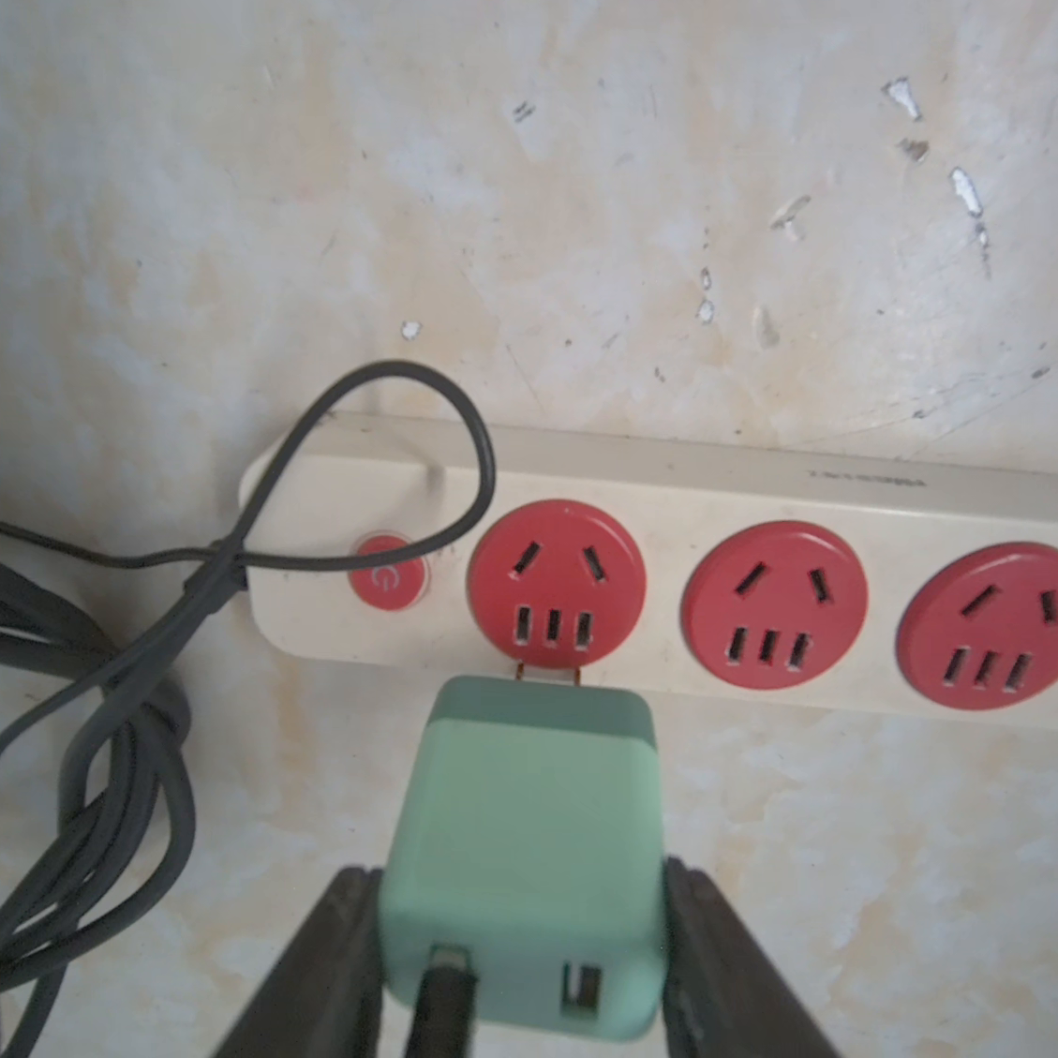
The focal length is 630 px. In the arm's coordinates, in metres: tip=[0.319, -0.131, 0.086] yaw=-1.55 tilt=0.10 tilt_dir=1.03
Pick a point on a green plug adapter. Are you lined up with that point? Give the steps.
Green plug adapter: at (521, 880)
Where the gripper would land: (501, 882)
Error right in the picture ≈ 0.003 m
Error up in the picture ≈ 0.010 m
Picture right, in the arm's axes = (cos(yaw), sin(yaw)) = (cos(-1.55), sin(-1.55)) = (0.021, -1.000)
Picture up, in the arm's axes = (-sin(yaw), cos(yaw)) = (1.000, 0.021)
Move = error right * picture right + error up * picture up = 0.003 * (0.021, -1.000) + 0.010 * (1.000, 0.021) = (0.010, -0.003) m
Goal = tip + move = (0.319, -0.131) + (0.010, -0.003) = (0.329, -0.134) m
Distance to move = sqrt(0.010^2 + (-0.003)^2) = 0.010 m
Lined up (within 0.02 m)? 0.010 < 0.02, so yes
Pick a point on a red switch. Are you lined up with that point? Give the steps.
Red switch: at (390, 587)
Where the gripper would land: (501, 882)
Error right in the picture ≈ -0.027 m
Error up in the picture ≈ 0.020 m
Picture right, in the arm's axes = (cos(yaw), sin(yaw)) = (cos(-1.55), sin(-1.55)) = (0.021, -1.000)
Picture up, in the arm's axes = (-sin(yaw), cos(yaw)) = (1.000, 0.021)
Move = error right * picture right + error up * picture up = -0.027 * (0.021, -1.000) + 0.020 * (1.000, 0.021) = (0.019, 0.027) m
Goal = tip + move = (0.319, -0.131) + (0.019, 0.027) = (0.338, -0.104) m
Distance to move = sqrt(0.019^2 + 0.027^2) = 0.033 m
Lined up (within 0.02 m)? 0.033 >= 0.02, so no
